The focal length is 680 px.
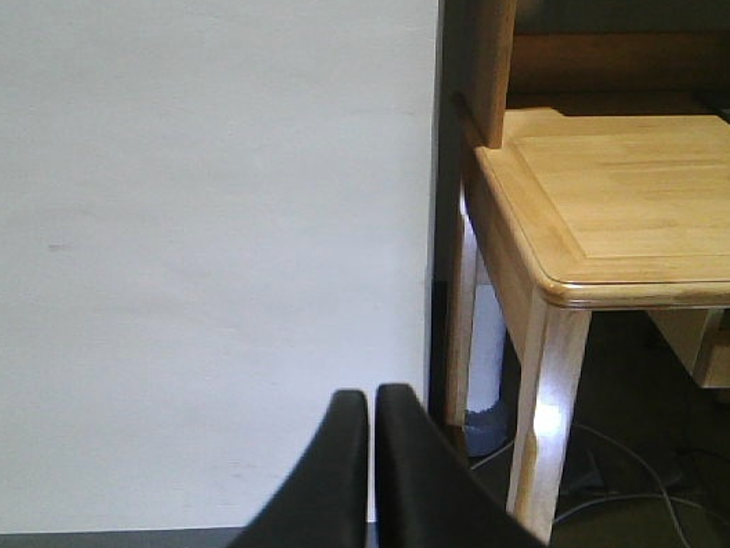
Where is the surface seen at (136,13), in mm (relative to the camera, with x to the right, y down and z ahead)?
(-231, -263, 693)

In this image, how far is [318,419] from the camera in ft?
3.21

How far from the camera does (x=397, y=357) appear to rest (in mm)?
927

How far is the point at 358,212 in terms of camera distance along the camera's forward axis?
81.4 centimetres

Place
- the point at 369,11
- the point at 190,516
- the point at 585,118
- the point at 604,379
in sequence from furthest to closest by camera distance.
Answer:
the point at 604,379 > the point at 190,516 > the point at 585,118 > the point at 369,11

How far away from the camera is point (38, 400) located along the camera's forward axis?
0.94m

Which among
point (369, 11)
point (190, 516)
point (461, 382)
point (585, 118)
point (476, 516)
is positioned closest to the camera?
point (476, 516)

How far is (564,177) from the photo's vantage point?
0.70m

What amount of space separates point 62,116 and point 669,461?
48.52 inches

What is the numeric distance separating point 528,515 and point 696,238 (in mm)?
319

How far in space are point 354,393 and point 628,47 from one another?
0.96 m

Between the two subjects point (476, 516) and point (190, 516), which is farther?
point (190, 516)

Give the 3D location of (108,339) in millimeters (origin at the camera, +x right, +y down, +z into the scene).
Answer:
(-332, 85, 896)

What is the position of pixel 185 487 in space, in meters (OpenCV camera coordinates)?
(-0.268, 0.320, 1.039)

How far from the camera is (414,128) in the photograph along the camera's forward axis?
2.493 feet

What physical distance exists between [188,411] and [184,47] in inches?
19.61

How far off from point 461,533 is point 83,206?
0.81m

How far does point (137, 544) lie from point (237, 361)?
0.39m

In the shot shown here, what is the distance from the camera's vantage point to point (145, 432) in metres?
0.98

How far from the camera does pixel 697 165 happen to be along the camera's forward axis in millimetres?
724

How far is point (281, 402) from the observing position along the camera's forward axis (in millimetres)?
960

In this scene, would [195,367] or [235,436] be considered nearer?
[195,367]
